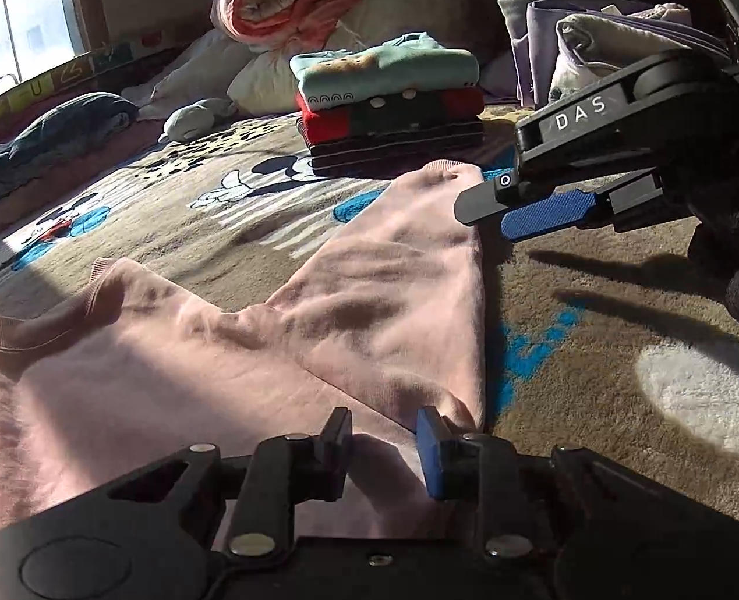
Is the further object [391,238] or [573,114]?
[391,238]

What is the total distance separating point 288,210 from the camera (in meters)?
0.365

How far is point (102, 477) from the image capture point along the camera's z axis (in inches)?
6.05

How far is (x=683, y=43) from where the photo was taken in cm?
31.8

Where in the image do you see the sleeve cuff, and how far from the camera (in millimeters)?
(447, 173), 316 millimeters

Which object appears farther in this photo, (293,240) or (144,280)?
(293,240)

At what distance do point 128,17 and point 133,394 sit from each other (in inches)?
69.09

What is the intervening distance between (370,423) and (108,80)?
5.610 ft

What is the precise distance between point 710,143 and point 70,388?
32.4 cm

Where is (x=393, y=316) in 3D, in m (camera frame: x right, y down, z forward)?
(0.012, 0.008, 0.206)

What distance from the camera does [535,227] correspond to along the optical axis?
0.212 metres

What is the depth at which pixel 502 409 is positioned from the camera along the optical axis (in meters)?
0.159

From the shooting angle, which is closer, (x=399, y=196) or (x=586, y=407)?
(x=586, y=407)

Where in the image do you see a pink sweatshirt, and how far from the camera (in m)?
(158, 362), 0.221 m

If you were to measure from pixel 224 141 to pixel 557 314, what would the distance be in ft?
2.377

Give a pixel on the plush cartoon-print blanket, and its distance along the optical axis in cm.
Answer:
[623,304], 19.2 cm

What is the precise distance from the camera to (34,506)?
0.139 m

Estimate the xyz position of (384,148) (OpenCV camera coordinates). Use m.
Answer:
(0.014, -0.156, 0.429)

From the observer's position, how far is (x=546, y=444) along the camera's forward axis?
0.142 metres

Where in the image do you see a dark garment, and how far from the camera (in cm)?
(48,135), 90.3 cm

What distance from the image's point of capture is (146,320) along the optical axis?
0.256 meters
